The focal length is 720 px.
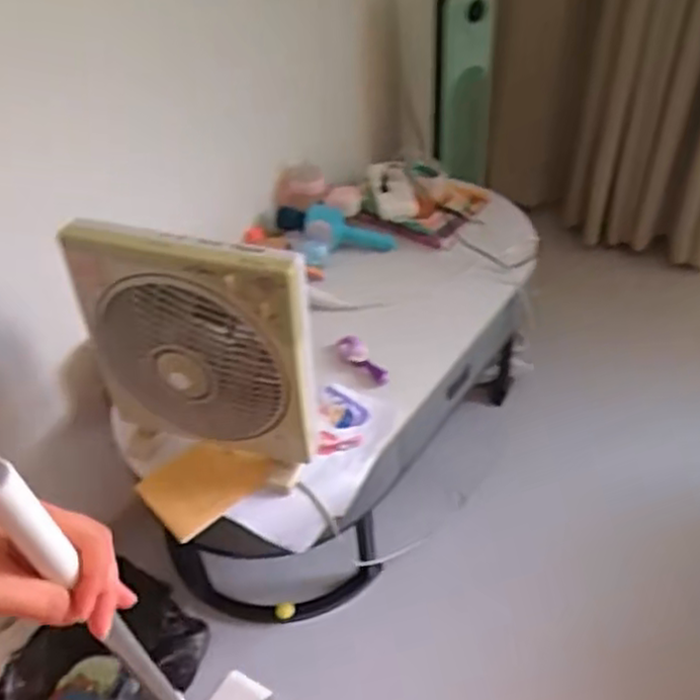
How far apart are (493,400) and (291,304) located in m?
0.951

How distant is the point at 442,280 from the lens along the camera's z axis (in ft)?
4.654

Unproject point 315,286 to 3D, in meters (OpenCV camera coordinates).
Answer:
(-0.066, -0.120, 1.373)

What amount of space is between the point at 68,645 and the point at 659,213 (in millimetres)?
1878

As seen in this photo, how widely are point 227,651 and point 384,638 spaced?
0.395 metres

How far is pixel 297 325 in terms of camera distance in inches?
35.34

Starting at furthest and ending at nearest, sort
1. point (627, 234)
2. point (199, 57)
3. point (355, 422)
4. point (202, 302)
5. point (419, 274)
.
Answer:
point (627, 234)
point (419, 274)
point (355, 422)
point (199, 57)
point (202, 302)

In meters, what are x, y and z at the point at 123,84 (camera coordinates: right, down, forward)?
(-0.327, -0.385, 1.060)

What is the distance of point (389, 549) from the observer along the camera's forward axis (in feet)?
4.465

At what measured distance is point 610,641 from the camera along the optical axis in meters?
2.067

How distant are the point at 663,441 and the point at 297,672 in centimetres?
136.3

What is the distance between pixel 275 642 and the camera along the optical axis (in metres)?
1.805

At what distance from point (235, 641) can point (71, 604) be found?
4.927 ft

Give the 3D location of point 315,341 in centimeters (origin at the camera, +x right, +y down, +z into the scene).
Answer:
(-6.2, -1.5, 127.9)

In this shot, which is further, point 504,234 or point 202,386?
point 504,234

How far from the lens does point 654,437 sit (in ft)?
7.628

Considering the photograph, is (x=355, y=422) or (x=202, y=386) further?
(x=355, y=422)

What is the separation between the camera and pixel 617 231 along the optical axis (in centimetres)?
216.7

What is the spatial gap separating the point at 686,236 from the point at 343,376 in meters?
1.353

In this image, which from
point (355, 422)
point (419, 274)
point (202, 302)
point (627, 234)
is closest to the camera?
point (202, 302)

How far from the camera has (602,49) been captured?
2.148 metres

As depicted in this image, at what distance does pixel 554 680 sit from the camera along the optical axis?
181.8 cm

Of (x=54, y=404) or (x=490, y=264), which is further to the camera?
(x=490, y=264)
